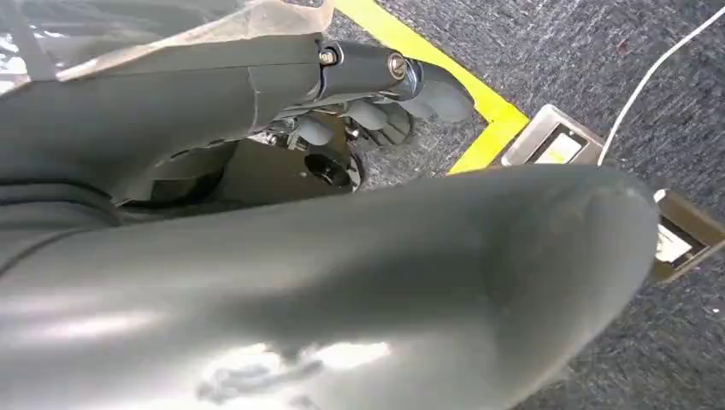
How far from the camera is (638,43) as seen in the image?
0.529 m

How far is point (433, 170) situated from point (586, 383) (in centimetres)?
54.6

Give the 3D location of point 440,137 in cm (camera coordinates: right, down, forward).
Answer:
(13.4, -12.9, 68.3)

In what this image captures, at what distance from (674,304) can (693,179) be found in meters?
0.228

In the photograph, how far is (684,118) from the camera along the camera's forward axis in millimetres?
538

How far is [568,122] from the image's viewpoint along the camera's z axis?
595 millimetres

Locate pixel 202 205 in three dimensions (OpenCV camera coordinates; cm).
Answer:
(-10.4, -0.1, 22.9)

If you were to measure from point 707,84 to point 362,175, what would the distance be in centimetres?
56.6

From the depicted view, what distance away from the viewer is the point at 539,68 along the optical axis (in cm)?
58.5

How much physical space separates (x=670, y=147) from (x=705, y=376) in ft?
1.430

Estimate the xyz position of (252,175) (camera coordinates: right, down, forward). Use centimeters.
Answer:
(-8.8, -2.4, 27.8)

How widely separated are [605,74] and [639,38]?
2.34 inches

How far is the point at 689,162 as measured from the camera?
1.815 feet

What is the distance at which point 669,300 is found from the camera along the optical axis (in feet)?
2.081

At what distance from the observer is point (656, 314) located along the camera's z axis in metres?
0.652

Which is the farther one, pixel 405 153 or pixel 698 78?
pixel 405 153

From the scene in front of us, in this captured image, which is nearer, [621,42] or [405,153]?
[621,42]

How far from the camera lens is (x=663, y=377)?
0.685 m

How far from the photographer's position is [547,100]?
1.956 ft

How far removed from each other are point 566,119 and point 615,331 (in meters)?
0.422
